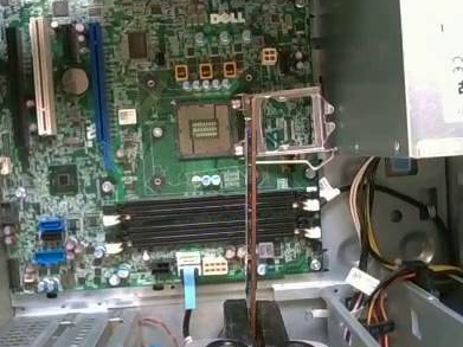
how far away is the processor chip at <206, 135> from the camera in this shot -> ~35.9 centimetres
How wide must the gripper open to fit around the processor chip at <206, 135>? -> ~4.0 centimetres
